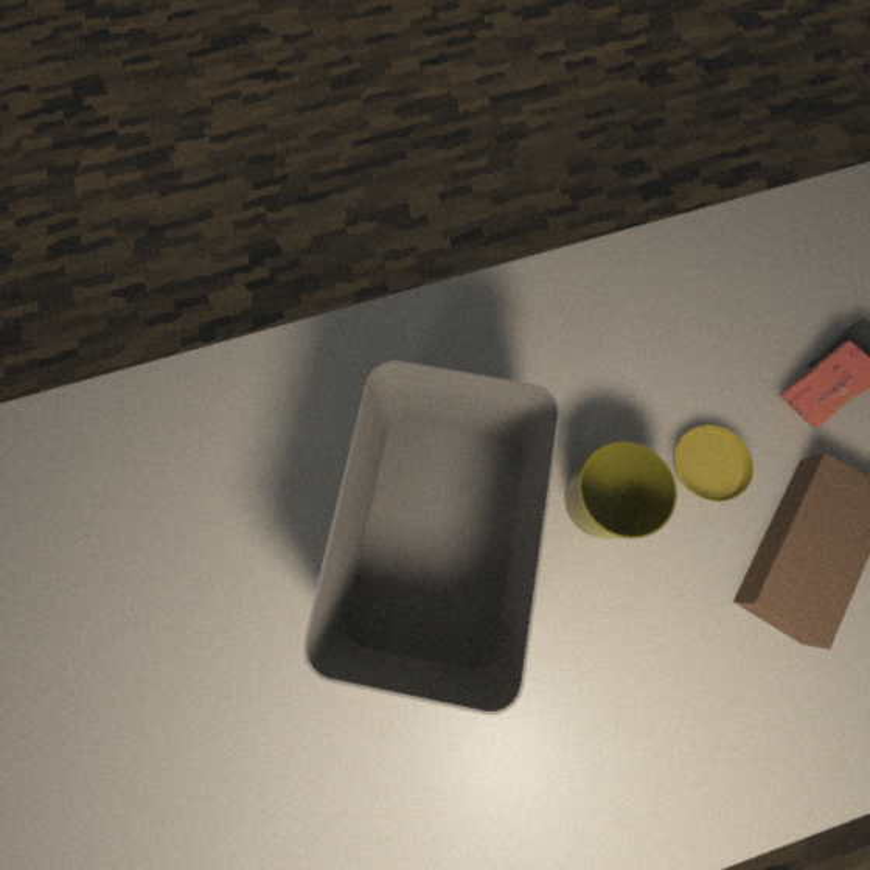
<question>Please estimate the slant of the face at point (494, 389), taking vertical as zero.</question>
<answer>approximately 0°</answer>
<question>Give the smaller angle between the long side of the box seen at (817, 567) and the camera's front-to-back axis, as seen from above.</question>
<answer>approximately 34°</answer>
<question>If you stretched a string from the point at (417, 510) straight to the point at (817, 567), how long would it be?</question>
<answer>approximately 47.2 cm</answer>
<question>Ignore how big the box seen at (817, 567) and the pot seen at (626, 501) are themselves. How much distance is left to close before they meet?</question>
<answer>approximately 13.9 cm</answer>
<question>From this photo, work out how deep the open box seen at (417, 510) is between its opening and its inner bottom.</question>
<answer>approximately 19.3 cm</answer>
